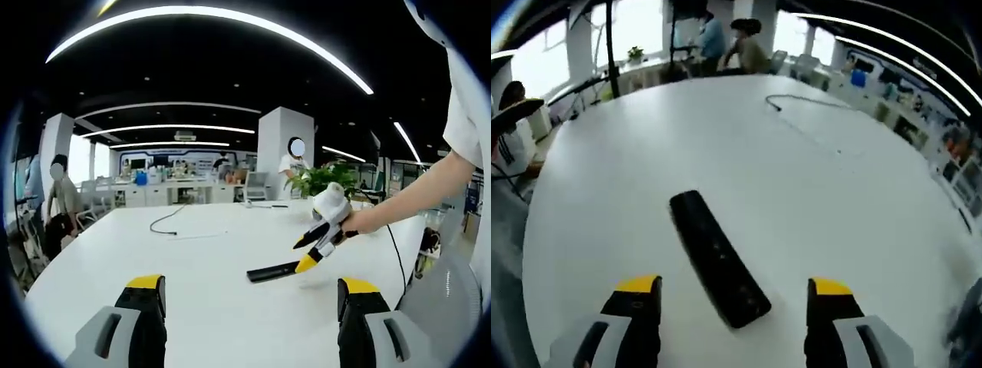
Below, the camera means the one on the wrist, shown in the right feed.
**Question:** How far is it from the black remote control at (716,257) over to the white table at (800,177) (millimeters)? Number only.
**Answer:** 172

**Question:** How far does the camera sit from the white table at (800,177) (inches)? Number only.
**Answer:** 10.1

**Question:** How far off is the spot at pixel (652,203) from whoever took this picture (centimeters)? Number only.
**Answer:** 20.2

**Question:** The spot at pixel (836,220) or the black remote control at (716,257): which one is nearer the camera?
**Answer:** black remote control at (716,257)

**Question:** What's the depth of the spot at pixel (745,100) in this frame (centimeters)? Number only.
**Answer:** 48.3

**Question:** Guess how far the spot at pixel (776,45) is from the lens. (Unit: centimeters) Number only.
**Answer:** 345.2

